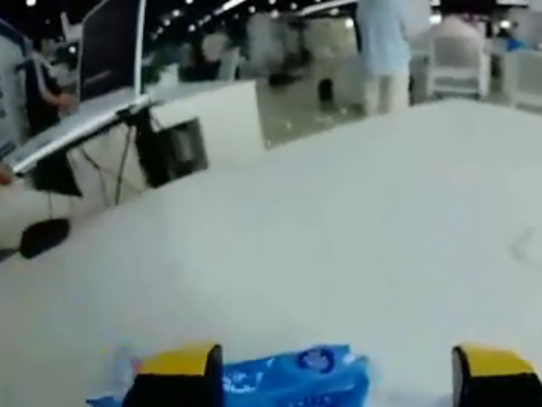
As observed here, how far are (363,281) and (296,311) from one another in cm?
5.8

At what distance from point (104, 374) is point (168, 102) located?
5.648 ft

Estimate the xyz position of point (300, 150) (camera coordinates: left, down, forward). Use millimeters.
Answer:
(-49, -91, 547)

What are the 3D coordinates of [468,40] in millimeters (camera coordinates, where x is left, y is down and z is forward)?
(-1436, -1278, 1905)

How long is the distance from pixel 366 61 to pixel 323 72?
2832 mm

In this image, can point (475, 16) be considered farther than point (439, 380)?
Yes

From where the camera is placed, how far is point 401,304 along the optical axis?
0.684ft

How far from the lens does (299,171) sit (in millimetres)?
461

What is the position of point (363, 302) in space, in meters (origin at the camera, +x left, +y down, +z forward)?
(-0.065, 0.072, 0.219)

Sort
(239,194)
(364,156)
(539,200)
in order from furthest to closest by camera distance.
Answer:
(364,156) > (239,194) > (539,200)

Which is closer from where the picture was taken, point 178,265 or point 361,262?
point 361,262

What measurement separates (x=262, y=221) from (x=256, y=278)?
9.5 cm

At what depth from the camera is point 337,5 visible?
4.559 meters

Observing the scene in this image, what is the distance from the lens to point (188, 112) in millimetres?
1766

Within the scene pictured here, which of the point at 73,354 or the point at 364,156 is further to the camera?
the point at 364,156

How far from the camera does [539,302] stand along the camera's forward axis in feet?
0.542

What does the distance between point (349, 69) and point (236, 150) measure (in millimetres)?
3268

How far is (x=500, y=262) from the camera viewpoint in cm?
21.3

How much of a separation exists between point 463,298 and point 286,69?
5336mm

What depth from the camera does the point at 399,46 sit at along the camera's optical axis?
207.9 centimetres

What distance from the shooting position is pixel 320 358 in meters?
0.150

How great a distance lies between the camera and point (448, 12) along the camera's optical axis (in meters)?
2.194

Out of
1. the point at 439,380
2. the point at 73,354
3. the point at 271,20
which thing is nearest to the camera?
the point at 439,380
